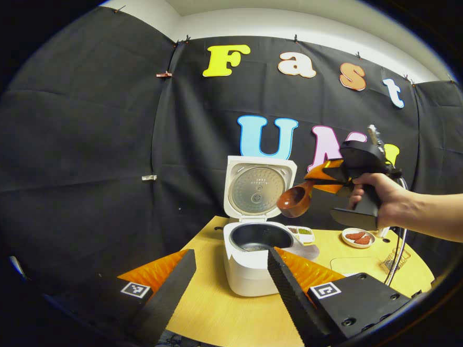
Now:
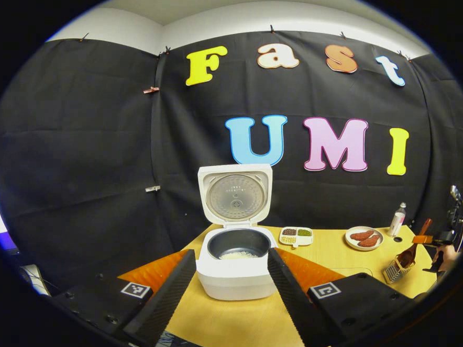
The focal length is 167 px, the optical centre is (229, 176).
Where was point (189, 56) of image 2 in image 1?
[210, 49]
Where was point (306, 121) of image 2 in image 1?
[315, 128]
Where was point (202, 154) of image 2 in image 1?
[208, 146]
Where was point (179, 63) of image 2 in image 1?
[198, 54]
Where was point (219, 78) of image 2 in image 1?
[237, 74]
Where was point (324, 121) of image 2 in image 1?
[330, 130]
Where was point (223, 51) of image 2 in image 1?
[246, 50]
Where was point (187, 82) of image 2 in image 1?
[204, 73]
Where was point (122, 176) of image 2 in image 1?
[120, 160]
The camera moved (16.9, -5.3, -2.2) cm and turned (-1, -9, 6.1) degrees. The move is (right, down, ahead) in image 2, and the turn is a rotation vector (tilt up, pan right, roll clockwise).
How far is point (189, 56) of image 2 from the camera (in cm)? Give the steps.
Match in image 1: (210, 49)
Lens distortion: too large to triangulate
Depth by eye ≈ 84.7 cm
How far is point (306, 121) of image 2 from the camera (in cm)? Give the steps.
Match in image 1: (315, 128)
Lens distortion: too large to triangulate
Depth by eye ≈ 75.1 cm
